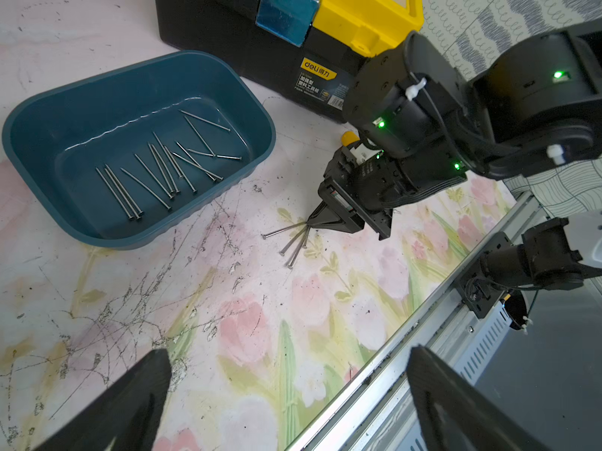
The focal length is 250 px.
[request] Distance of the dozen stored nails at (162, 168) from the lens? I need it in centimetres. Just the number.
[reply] 31.2
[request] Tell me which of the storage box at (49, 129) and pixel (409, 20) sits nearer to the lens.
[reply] storage box at (49, 129)
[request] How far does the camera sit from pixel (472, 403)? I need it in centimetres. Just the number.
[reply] 7.0
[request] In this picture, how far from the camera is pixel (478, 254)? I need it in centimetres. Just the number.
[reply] 50.2
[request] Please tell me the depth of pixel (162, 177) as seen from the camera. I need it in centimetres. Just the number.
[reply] 30.8
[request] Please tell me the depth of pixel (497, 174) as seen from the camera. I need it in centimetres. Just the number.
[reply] 20.5
